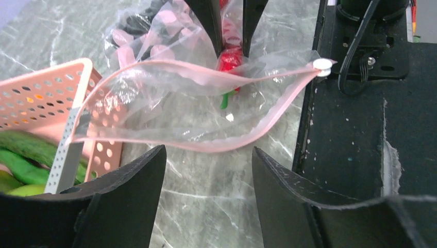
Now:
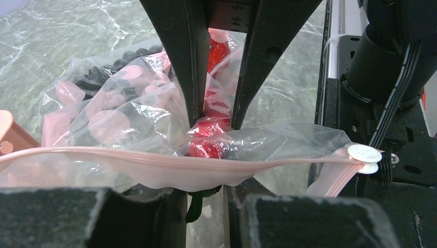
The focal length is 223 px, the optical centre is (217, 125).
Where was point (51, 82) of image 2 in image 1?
[95, 45]
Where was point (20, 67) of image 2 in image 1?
[67, 37]
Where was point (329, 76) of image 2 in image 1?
[328, 4]
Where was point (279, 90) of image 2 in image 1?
[283, 23]
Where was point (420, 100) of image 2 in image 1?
[408, 12]
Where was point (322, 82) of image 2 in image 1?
[322, 11]
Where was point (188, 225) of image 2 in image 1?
[218, 127]
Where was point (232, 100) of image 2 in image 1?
[241, 34]
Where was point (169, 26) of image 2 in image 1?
moved
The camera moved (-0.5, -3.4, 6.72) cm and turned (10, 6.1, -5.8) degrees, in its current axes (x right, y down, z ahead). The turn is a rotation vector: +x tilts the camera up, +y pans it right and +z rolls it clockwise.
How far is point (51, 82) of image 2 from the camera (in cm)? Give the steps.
In image 1: (95, 45)
Lens distortion: small
With the camera's turn undone = (95, 45) rotated by (-10, -6.1, 5.8) degrees = (77, 70)
Disparity in x = 77 - 51 = 26 px
Pixels from centre = 77 - 217 = -140 px
Depth = (focal length · move right - pixels from centre · move ahead) / disparity = (223 · (-0.5) - (-140) · 6.72) / 26 = (-111.5 - (-940.8)) / 26 = 829.3 / 26 = 31.9 cm
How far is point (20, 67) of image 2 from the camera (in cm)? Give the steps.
In image 1: (67, 37)
Lens distortion: small
With the camera's turn undone = (67, 37) rotated by (-10, -6.1, 5.8) degrees = (49, 59)
Disparity in x = 49 - 20 = 29 px
Pixels from centre = 49 - 217 = -168 px
Depth = (focal length · move right - pixels from centre · move ahead) / disparity = (223 · (-0.5) - (-168) · 6.72) / 29 = (-111.5 - (-1128.96)) / 29 = 1017.46 / 29 = 35.1 cm
